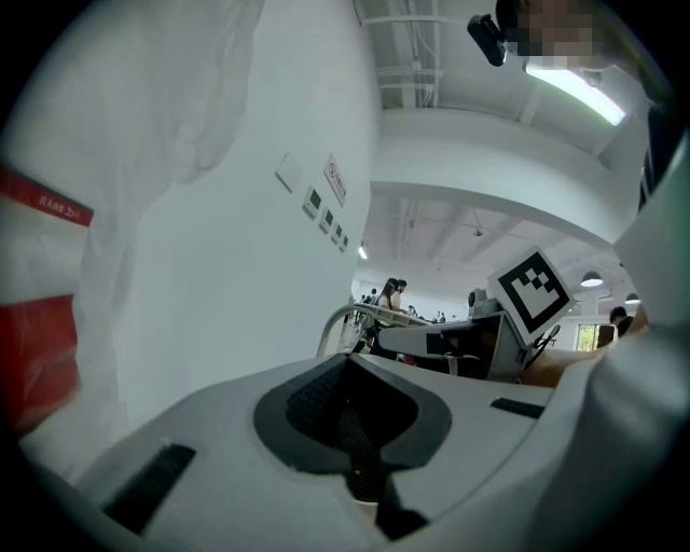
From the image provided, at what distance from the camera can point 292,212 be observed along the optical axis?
18.74 inches

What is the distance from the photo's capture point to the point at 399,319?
0.178m

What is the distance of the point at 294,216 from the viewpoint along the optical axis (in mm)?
488

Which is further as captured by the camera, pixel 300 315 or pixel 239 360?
pixel 300 315

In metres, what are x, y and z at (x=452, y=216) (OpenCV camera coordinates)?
(2.200, -1.195, 2.842)

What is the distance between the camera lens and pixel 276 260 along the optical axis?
0.450 metres

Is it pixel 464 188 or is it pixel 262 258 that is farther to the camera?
pixel 464 188

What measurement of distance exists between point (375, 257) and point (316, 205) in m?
4.674

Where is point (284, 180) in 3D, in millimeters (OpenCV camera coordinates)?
(-167, -265, 405)

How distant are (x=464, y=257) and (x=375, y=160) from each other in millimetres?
4025

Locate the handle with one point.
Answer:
(326, 333)

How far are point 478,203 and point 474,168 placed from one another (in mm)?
311

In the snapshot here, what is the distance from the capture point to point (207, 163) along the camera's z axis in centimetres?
9.1

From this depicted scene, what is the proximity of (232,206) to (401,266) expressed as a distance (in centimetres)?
517.5

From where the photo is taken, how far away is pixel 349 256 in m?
1.098

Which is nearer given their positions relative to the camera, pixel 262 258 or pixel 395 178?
pixel 262 258

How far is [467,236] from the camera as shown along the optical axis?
10.189 feet

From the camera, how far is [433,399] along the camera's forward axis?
54 millimetres
